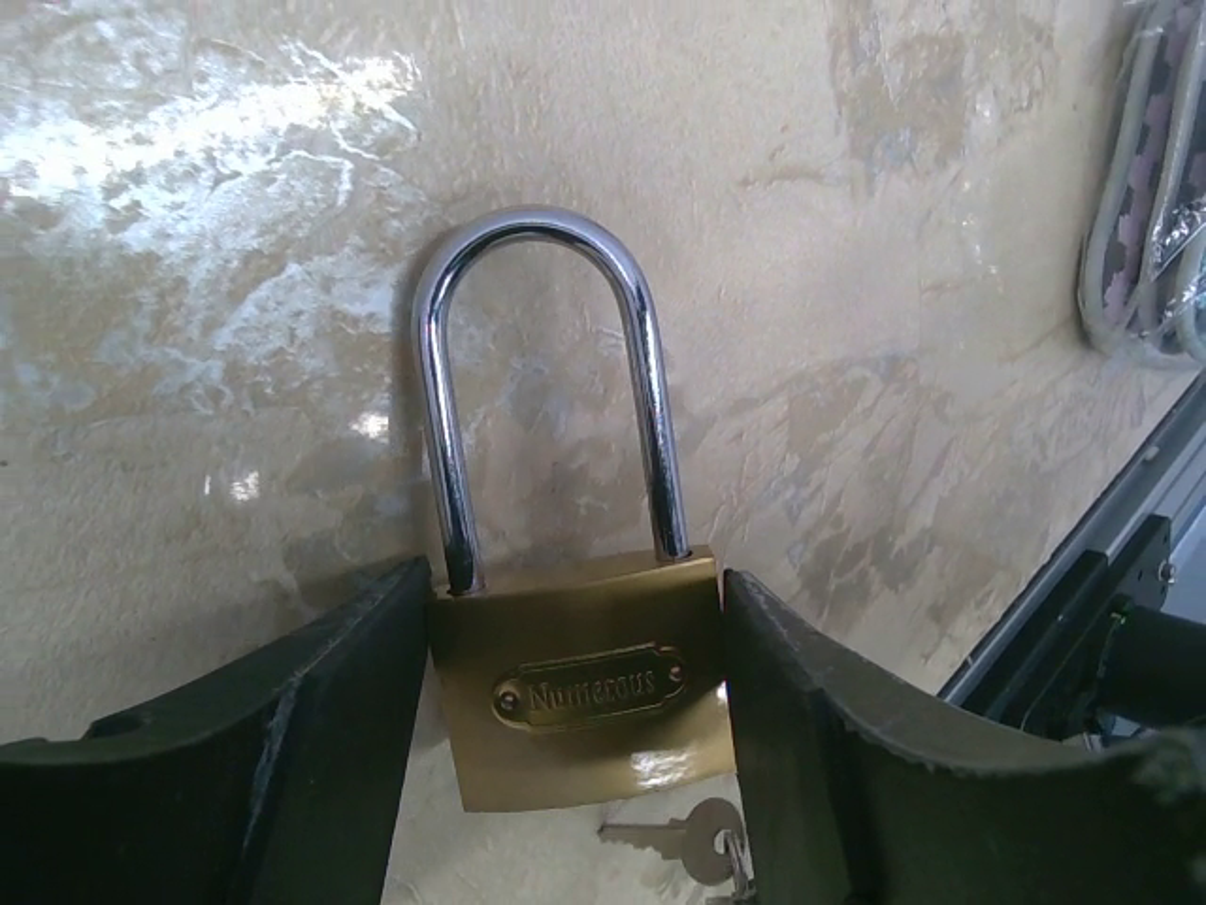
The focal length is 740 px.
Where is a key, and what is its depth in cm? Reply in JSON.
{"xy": [688, 839], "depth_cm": 22.5}
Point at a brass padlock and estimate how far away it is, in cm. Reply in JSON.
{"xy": [579, 670], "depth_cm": 13.8}
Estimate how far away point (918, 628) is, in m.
0.297
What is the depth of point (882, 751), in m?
0.061
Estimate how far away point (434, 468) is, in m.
0.138
